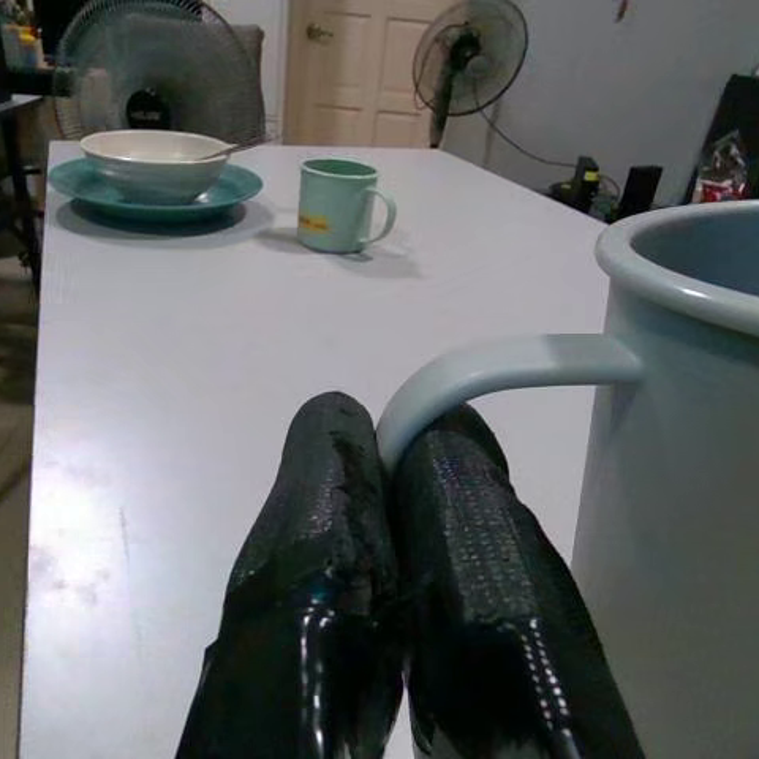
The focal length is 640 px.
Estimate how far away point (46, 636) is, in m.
0.224
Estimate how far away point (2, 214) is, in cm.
118.2
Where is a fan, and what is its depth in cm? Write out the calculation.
Position in the image: (116, 86)
Endpoints: (56, 67), (258, 73)
Size in pixels = √((258 - 56)² + (73 - 67)²) = 202 px
Physical size ≈ 38.3 cm
Distance from the camera = focal length × physical size / size in pixels = 640 × 38.3 / 202 = 121.3 cm
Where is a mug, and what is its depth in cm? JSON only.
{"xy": [337, 188], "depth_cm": 55.8}
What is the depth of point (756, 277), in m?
0.132
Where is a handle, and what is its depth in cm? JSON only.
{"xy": [470, 372], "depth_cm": 8.5}
